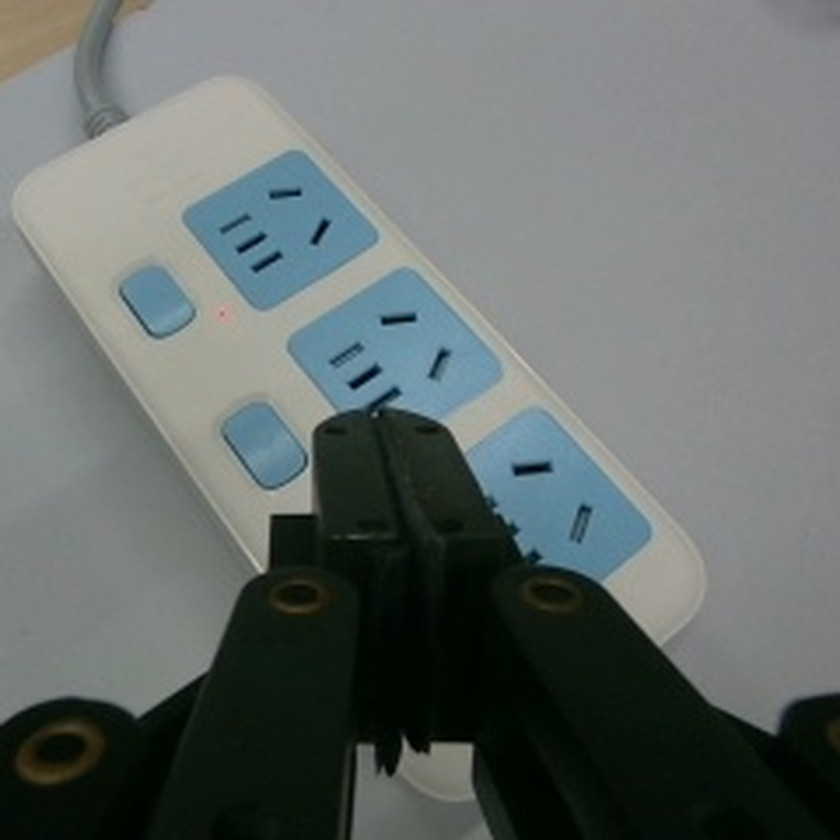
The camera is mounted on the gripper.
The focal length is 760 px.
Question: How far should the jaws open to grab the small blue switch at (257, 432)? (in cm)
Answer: 1.2 centimetres

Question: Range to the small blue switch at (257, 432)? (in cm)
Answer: 15.4 centimetres

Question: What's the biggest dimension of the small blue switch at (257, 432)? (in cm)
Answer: 1.8 centimetres

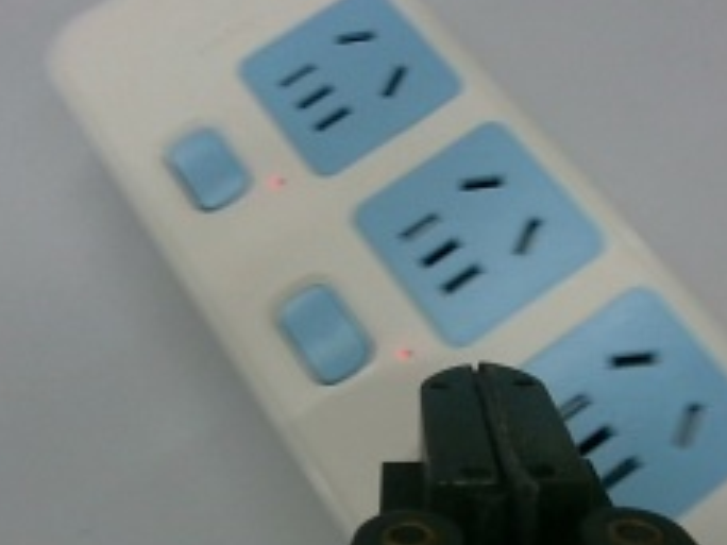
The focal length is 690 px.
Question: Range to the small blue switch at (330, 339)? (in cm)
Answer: 12.1 centimetres

